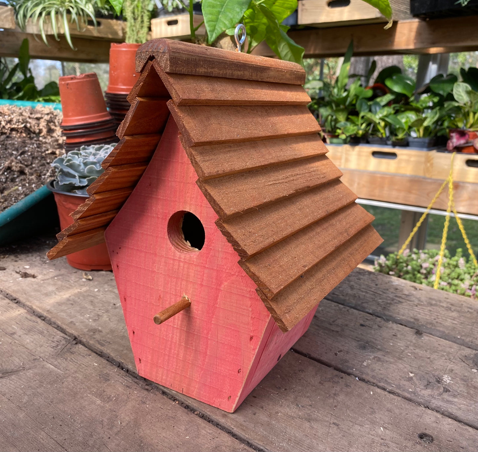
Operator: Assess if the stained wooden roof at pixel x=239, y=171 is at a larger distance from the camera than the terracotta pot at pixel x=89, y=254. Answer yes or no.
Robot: no
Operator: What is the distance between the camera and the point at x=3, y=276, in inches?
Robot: 25.6 in
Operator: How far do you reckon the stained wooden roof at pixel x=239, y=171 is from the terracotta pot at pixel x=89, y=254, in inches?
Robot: 10.3 in
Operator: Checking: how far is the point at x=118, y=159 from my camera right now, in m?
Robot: 0.464 m
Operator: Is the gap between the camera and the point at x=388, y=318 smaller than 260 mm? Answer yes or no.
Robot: no
